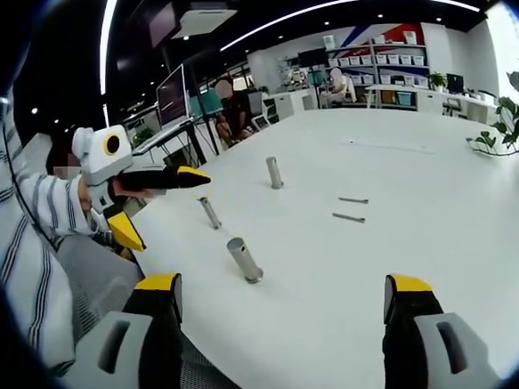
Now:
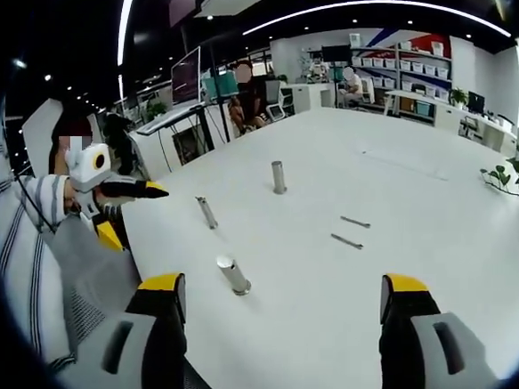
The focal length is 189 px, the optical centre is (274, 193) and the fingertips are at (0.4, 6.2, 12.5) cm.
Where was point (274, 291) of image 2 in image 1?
[286, 273]
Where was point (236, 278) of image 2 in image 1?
[247, 264]
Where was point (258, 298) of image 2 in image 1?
[270, 284]
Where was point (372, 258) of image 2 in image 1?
[375, 231]
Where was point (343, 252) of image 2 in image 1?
[346, 229]
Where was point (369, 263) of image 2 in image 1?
[373, 237]
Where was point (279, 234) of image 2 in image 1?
[283, 222]
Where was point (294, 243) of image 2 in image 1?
[298, 227]
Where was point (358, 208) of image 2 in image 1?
[354, 189]
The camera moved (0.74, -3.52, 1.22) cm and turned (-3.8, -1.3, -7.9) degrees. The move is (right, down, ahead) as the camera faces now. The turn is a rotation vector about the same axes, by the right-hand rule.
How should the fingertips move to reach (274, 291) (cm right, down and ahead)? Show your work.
In image 1: (286, 273)
Lens distortion: too large to triangulate
Estimated depth ≈ 21.2 cm
Right of the camera ≈ 0.1 cm
Down from the camera ≈ 12.1 cm
Offset = (right, down, depth) - fingertips = (0.1, 12.1, 21.2) - (0.4, 6.2, 12.5) = (-0.3, 5.9, 8.7) cm
Between the fingers? no
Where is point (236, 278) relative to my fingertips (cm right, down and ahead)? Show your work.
In image 1: (247, 264)
Lens distortion: too large to triangulate
Estimated depth ≈ 19.4 cm
Right of the camera ≈ -4.2 cm
Down from the camera ≈ 9.4 cm
Offset = (right, down, depth) - fingertips = (-4.2, 9.4, 19.4) - (0.4, 6.2, 12.5) = (-4.6, 3.2, 6.9) cm
Between the fingers? no
